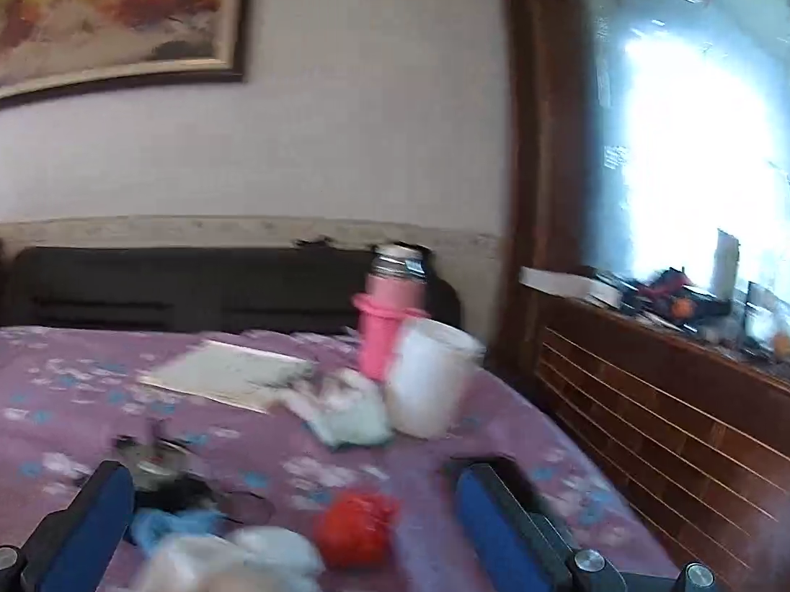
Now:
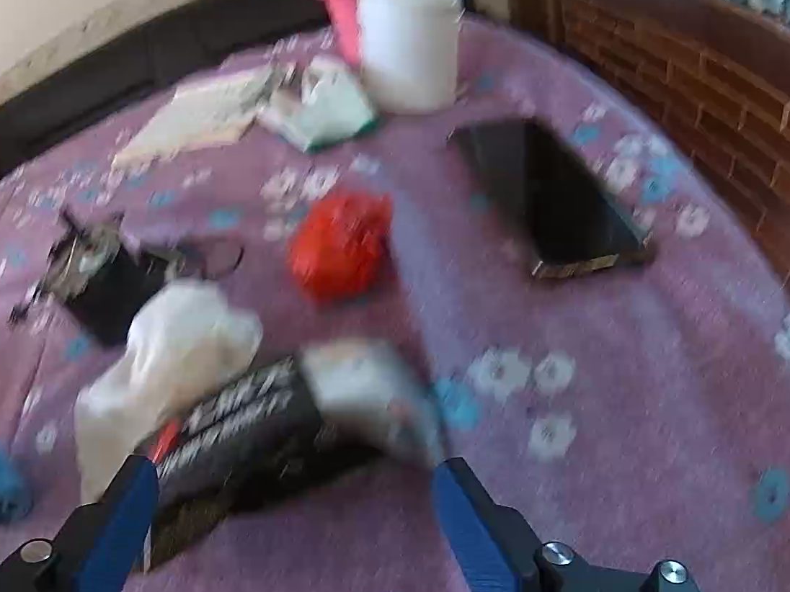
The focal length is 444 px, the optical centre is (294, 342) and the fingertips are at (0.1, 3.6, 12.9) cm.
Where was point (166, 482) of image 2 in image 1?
out of view
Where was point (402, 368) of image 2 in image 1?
out of view
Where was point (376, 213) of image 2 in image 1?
[392, 512]
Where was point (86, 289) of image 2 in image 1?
[153, 490]
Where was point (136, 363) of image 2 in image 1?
[192, 563]
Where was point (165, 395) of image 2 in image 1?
out of view
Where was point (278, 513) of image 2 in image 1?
out of view
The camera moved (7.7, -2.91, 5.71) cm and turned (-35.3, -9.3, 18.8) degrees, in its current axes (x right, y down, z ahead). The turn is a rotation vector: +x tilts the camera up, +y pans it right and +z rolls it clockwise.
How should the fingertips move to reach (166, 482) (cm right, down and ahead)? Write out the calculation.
In image 1: out of view, so can't triangulate
Estimated depth ≈ 14.4 cm
Right of the camera ≈ -4.4 cm
Down from the camera ≈ 4.9 cm
Offset = (right, down, depth) − fingertips = (-4.4, 4.9, 14.4) − (0.1, 3.6, 12.9) = (-4.5, 1.3, 1.5) cm
Between the fingers? maybe
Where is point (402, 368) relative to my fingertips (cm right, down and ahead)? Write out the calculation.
In image 1: out of view, so can't triangulate
Estimated depth ≈ 16.2 cm
Right of the camera = (x − centre x) × depth / focal length = (402 − 294) × 16.2 / 444 = 3.9 cm
Down from the camera = (y − centre y) × depth / focal length = (368 − 342) × 16.2 / 444 = 0.9 cm
Offset = (right, down, depth) − fingertips = (3.9, 0.9, 16.2) − (0.1, 3.6, 12.9) = (3.8, -2.7, 3.3) cm
Between the fingers? no
